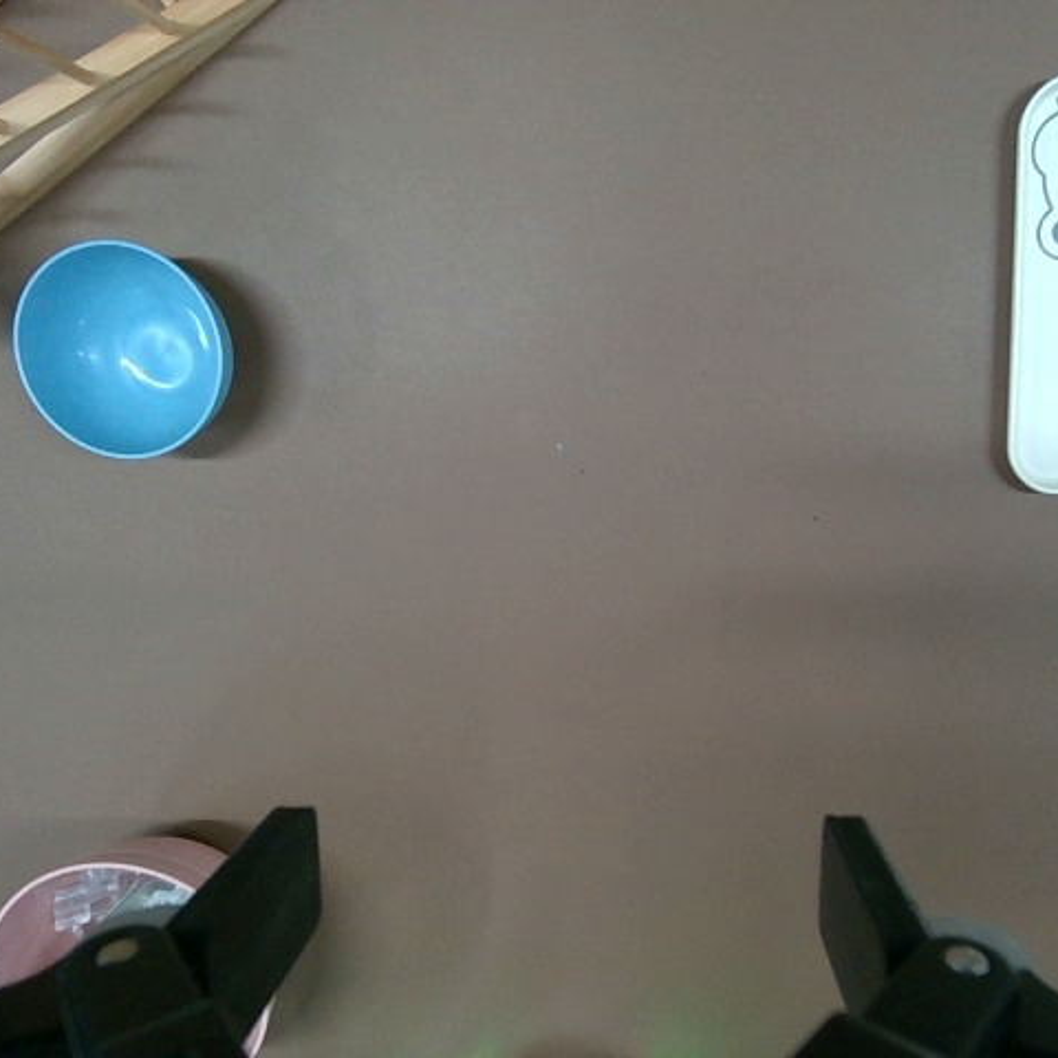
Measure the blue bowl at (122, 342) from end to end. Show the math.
Real size ≈ 13.2 cm
Opposite edges: (48, 420), (190, 279)
Size in pixels = √((190 − 48)² + (420 − 279)²) = 200 px
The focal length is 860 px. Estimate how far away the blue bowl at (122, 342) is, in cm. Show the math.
Depth = focal length × real size / size in pixels = 860 × 13.2 / 200 = 56.8 cm
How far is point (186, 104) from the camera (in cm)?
55.7
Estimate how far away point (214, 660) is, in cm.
63.0
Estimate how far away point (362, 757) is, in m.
0.642
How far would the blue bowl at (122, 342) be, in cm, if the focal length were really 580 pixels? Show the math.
Depth = focal length × real size / size in pixels = 580 × 13.2 / 200 = 38.3 cm
